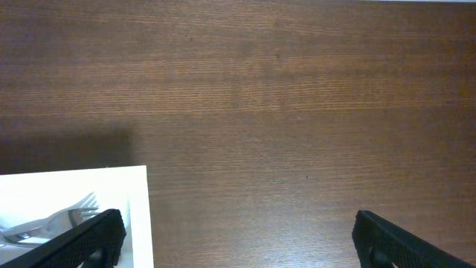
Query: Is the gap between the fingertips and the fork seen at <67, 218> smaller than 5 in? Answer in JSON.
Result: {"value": false}
